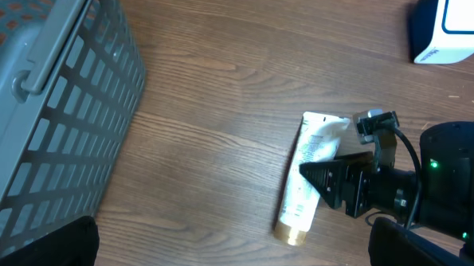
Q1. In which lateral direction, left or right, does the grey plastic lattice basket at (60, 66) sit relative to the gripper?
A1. Left.

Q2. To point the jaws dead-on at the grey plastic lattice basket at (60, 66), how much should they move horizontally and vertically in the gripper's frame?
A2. 126 mm to the left, 38 mm up.

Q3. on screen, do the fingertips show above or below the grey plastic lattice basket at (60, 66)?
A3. Below.

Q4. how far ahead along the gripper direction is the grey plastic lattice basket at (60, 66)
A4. 123 mm.

